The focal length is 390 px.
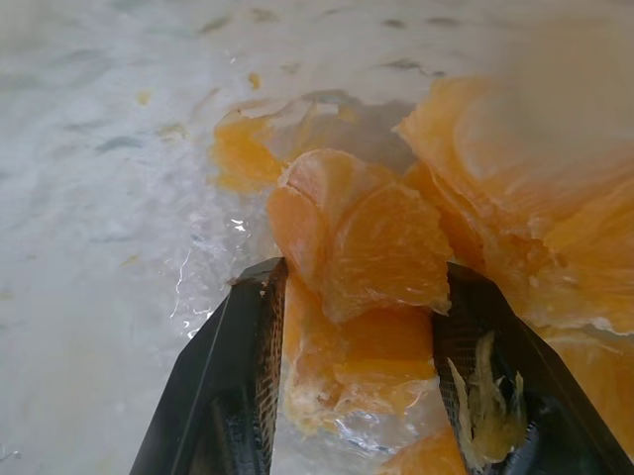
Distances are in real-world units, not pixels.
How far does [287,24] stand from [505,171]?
58mm

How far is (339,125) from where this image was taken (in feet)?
0.306

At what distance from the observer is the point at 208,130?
10.3 cm

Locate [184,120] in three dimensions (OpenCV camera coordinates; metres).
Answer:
(-0.035, -0.032, 0.104)

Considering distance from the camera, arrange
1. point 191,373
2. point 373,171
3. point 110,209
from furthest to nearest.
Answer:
point 110,209, point 373,171, point 191,373

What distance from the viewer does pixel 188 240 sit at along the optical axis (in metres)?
0.116

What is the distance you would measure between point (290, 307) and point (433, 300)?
0.117ft

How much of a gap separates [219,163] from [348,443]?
9.0 cm

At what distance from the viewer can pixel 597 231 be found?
7.5 centimetres

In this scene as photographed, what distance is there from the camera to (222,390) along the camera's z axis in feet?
0.202

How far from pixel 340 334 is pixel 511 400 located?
0.038 metres

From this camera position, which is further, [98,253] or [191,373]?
[98,253]

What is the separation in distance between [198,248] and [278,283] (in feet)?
0.126

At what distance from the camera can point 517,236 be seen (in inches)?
3.14

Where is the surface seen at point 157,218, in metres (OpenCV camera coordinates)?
(-0.047, -0.006, 0.117)

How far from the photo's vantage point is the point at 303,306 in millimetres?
95

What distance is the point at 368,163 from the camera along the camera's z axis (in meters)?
0.087

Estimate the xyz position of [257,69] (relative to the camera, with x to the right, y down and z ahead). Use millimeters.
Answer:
(-14, -41, 94)

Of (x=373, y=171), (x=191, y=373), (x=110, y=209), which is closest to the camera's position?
(x=191, y=373)

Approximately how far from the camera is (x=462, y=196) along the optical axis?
0.266ft

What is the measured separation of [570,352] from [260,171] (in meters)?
0.087

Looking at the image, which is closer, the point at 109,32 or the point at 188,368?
the point at 188,368

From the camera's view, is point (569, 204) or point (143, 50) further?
point (143, 50)
